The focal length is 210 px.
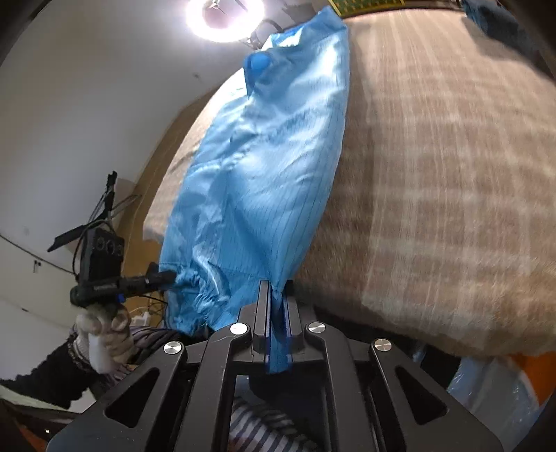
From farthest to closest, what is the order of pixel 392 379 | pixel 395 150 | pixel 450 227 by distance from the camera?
pixel 395 150
pixel 450 227
pixel 392 379

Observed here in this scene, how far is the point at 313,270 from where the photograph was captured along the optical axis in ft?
0.534

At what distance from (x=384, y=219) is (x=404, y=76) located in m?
0.199

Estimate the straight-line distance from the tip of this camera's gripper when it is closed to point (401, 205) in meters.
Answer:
0.108

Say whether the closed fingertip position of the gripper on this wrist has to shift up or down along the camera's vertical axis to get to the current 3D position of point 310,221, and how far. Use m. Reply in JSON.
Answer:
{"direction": "up", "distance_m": 0.041}

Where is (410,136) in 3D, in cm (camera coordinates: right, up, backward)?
(12.1, 8.4, -15.0)

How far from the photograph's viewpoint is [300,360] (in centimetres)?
6.8

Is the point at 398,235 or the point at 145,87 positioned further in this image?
the point at 145,87

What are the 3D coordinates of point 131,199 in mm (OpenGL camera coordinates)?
(-1491, 314, -1846)

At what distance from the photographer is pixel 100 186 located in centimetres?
163.9

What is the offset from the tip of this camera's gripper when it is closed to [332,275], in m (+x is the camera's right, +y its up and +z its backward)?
(0.041, 0.003, -0.023)

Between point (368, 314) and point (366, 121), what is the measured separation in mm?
179

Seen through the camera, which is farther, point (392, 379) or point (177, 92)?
point (177, 92)

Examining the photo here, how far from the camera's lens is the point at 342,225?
0.533 ft

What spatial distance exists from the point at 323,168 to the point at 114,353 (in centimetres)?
33.4

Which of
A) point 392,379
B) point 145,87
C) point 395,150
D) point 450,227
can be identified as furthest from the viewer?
point 145,87

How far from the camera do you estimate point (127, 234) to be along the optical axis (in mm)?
1578

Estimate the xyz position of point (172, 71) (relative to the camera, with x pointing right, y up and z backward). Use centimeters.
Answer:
(-110.7, 170.6, -163.8)

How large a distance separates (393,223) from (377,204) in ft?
0.067

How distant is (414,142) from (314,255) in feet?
0.437

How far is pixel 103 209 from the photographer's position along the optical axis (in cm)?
155.3

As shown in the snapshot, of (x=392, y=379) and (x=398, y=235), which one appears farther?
(x=398, y=235)

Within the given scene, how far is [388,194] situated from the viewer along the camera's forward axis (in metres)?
0.147

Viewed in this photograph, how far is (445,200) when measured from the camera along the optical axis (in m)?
0.117

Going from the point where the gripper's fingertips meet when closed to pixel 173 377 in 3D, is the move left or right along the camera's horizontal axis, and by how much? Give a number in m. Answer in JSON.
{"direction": "left", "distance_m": 0.035}

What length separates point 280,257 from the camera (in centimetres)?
11.7

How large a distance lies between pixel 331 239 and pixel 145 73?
2.553 metres
